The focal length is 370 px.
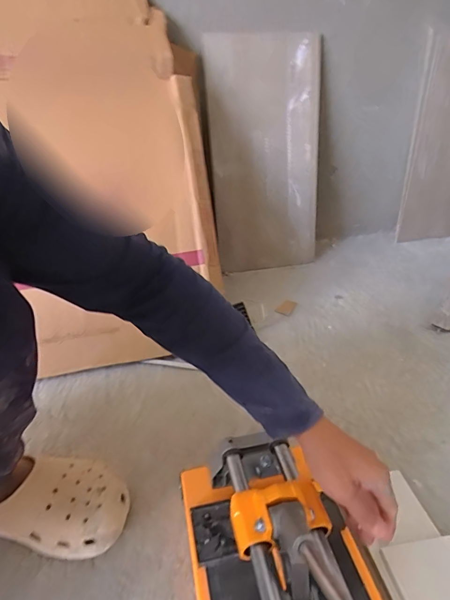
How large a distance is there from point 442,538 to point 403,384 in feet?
0.938

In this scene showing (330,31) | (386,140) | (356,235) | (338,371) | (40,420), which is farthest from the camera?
(356,235)

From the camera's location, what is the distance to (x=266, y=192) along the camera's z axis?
3.381 ft

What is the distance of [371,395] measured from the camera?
0.691m

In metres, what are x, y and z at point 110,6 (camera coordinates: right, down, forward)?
(-0.249, -0.641, 0.812)

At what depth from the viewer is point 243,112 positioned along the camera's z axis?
0.935 metres

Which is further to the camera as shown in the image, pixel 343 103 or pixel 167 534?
pixel 343 103

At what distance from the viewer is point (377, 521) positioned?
1.197ft

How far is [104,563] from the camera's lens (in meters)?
0.467

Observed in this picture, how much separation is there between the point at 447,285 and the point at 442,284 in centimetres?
1.9

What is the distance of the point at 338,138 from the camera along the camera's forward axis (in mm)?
1162

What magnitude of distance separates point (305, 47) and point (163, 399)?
0.891m

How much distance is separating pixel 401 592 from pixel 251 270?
81.7 centimetres

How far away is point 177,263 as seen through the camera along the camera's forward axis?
0.402 meters

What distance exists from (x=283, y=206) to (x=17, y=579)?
965mm

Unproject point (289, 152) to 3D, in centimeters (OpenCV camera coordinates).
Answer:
(17.4, -39.5, 99.6)

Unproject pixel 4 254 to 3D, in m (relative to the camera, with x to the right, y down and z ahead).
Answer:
(-0.159, -0.033, 0.268)

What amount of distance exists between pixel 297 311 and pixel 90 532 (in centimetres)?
65.7

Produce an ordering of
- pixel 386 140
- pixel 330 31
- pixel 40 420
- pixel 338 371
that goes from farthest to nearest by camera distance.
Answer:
1. pixel 386 140
2. pixel 330 31
3. pixel 338 371
4. pixel 40 420

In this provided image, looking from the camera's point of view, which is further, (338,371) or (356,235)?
(356,235)

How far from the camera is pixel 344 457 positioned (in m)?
0.373

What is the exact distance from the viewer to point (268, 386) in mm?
384

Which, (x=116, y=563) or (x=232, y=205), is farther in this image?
(x=232, y=205)
